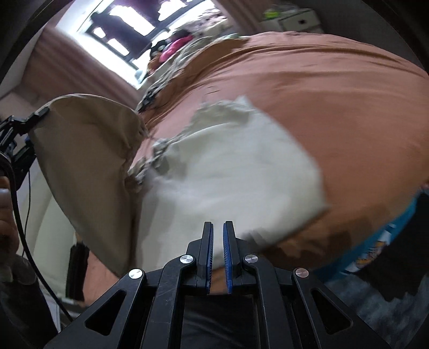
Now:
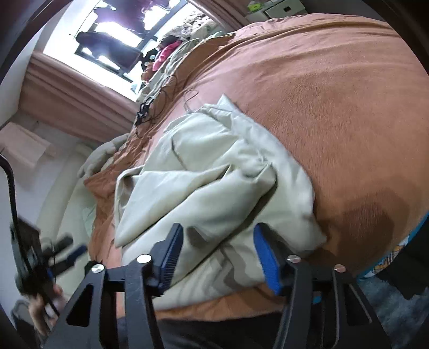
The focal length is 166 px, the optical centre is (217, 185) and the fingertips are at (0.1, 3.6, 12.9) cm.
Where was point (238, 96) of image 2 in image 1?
[256, 98]
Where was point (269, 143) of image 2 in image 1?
[286, 138]
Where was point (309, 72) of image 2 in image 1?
[322, 89]
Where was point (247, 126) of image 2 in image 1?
[267, 122]
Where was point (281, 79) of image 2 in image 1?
[296, 91]
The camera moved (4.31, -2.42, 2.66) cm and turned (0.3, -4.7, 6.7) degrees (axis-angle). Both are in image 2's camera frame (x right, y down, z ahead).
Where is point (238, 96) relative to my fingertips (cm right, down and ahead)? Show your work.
Same point in image 1: (256, 98)
Lens distortion: too large to triangulate
Estimated depth: about 25.0 cm
Right of the camera: about 3.5 cm
Down from the camera: about -14.9 cm
From the fingertips = (right, down, depth) - fingertips = (3.5, -14.9, 25.0) - (0.1, 3.6, 12.9) = (3.4, -18.5, 12.1) cm
Between the fingers? no
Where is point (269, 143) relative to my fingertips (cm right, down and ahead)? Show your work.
Same point in image 1: (286, 138)
Lens distortion: too large to triangulate
Estimated depth: about 13.8 cm
Right of the camera: about 4.6 cm
Down from the camera: about -3.6 cm
From the fingertips = (right, down, depth) - fingertips = (4.6, -3.6, 13.8) - (0.1, 3.6, 12.9) = (4.5, -7.2, 0.9) cm
Between the fingers? no
